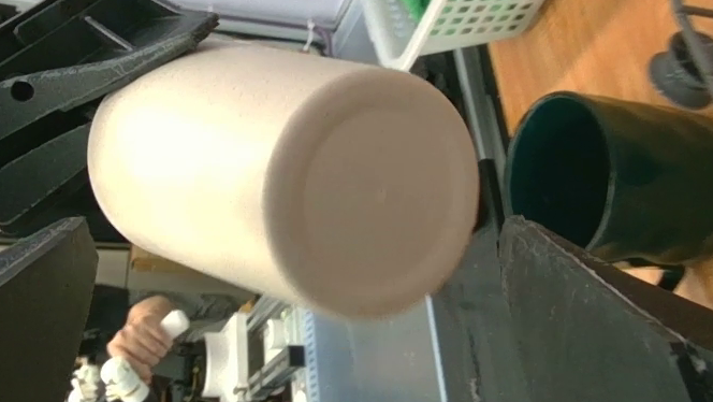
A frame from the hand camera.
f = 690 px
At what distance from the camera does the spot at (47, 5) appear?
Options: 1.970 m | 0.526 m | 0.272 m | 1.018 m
0.272 m

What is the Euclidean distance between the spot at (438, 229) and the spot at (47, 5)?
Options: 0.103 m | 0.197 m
0.197 m

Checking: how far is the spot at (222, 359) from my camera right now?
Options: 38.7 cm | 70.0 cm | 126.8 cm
126.8 cm

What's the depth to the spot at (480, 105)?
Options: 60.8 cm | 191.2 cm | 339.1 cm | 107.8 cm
60.8 cm

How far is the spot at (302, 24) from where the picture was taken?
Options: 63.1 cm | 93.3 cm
93.3 cm

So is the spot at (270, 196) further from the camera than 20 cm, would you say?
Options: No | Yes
No

